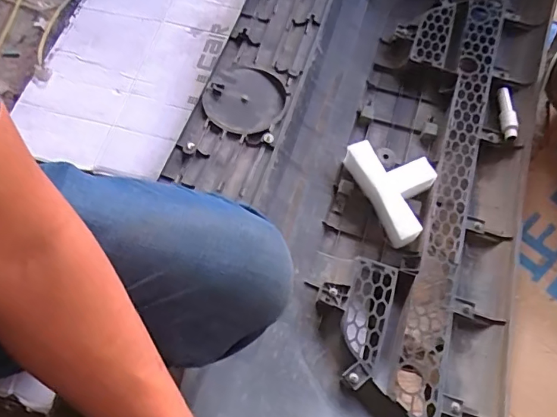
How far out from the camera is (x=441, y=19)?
923 millimetres

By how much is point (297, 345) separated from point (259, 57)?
0.51 m

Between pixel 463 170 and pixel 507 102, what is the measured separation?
171mm

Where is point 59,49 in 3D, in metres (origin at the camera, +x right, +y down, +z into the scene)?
(-0.427, -0.311, 0.915)

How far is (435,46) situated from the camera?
898mm

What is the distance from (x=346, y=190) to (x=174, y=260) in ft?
1.44

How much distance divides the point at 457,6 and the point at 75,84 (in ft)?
2.46

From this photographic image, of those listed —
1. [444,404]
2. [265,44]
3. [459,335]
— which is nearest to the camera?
[444,404]

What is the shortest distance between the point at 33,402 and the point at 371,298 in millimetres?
511

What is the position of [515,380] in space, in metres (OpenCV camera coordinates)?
(0.337, 0.245, 0.671)

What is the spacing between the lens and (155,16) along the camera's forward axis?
3.151 feet

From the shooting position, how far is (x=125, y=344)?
36.5cm

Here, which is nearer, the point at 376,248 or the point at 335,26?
the point at 376,248

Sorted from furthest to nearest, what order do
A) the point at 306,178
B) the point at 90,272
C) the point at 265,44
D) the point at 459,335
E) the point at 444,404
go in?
the point at 265,44, the point at 306,178, the point at 459,335, the point at 444,404, the point at 90,272

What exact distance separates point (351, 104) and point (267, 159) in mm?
226

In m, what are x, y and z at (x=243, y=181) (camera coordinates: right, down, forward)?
(-0.053, -0.042, 0.718)

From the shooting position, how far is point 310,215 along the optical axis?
30.09 inches

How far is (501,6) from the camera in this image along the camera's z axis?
93.5 cm

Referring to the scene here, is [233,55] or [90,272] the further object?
[233,55]

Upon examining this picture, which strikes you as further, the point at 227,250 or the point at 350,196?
the point at 350,196

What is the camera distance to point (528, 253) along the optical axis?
0.77 m

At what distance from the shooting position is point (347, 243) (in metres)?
0.76

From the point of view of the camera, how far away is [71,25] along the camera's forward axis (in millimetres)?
943
